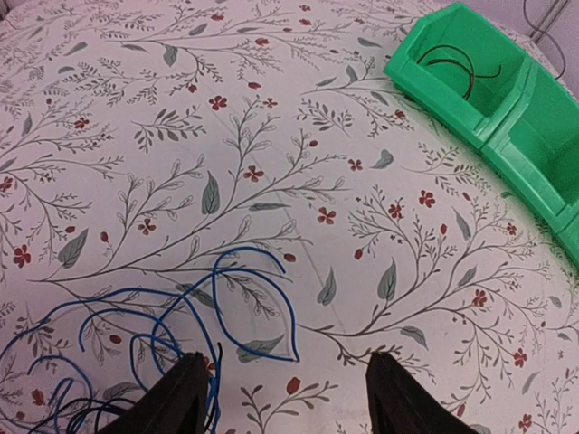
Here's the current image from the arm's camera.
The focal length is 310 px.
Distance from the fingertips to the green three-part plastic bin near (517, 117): 0.28 m.
